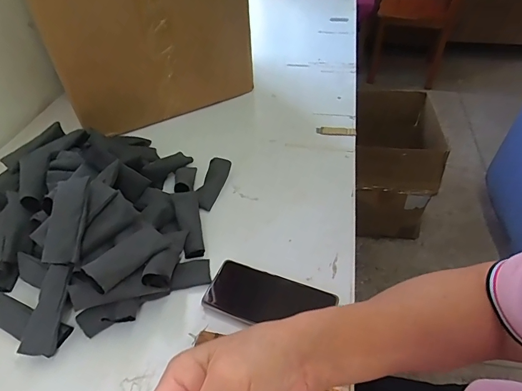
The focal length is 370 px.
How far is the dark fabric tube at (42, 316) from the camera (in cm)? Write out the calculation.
Edge pixels: (62, 264), (35, 355)
Actual span across the line of sight ≈ 11.4 cm
Span in the image = √((62 − 35)² + (355 − 264)²) = 95 px
Distance = focal length × actual span / span in the image = 370 × 11.4 / 95 = 44.4 cm
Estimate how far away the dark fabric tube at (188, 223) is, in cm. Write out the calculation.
Edge pixels: (183, 192), (197, 257)
Actual span across the line of sight ≈ 9.9 cm
Span in the image = √((197 − 183)² + (257 − 192)²) = 66 px
Distance = focal length × actual span / span in the image = 370 × 9.9 / 66 = 55.5 cm
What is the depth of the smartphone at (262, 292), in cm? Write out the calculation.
Edge pixels: (220, 267), (337, 305)
Actual span across the line of sight ≈ 15.8 cm
Span in the image = √((337 − 220)² + (305 − 267)²) = 123 px
Distance = focal length × actual span / span in the image = 370 × 15.8 / 123 = 47.5 cm
